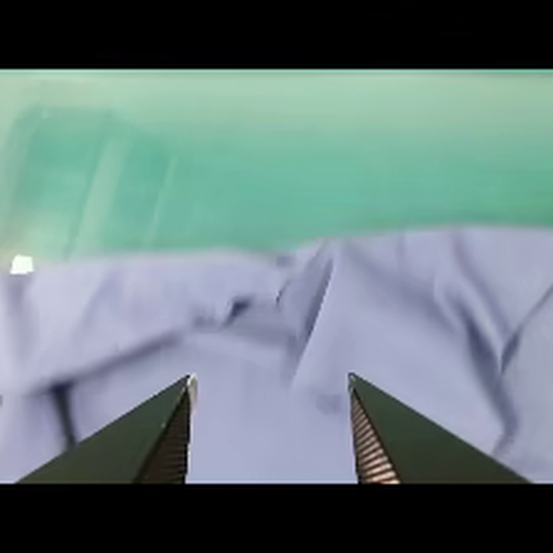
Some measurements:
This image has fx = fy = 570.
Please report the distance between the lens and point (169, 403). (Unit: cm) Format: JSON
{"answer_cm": 14.4}

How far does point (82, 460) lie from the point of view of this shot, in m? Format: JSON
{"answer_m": 0.113}

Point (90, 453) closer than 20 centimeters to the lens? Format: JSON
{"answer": true}

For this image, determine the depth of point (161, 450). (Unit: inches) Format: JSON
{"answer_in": 5.2}

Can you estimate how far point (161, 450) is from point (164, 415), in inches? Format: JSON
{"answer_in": 0.3}

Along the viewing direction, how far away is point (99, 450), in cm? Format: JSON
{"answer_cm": 11.8}

